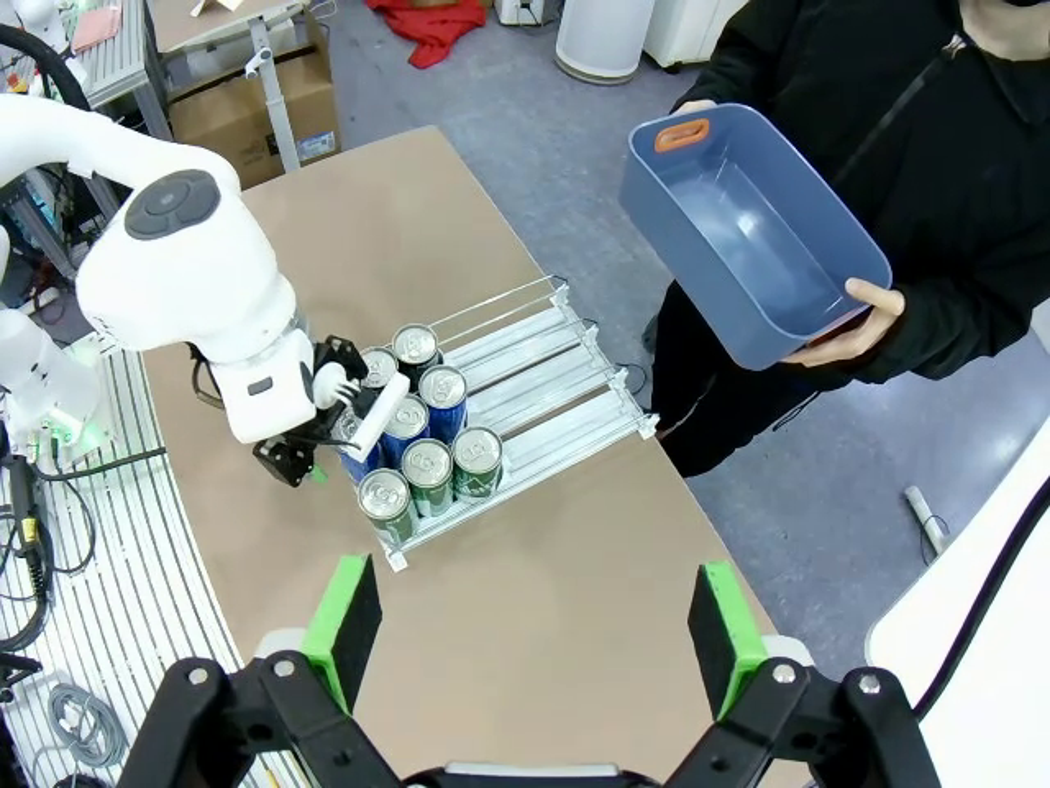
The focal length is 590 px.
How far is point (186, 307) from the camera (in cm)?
33.5
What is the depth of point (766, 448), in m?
1.808
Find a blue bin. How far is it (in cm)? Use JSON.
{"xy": [757, 237], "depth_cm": 65.5}
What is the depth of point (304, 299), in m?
0.807
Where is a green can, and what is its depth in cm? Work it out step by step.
Location: (384, 496)
Opposite edges: (370, 518), (409, 494)
Apparent span = sqrt((409 - 370)^2 + (518 - 494)^2) = 46 px
Real span: about 4.5 cm
Depth = focal length * real span / apparent span = 590 * 4.5 / 46 = 57.7 cm
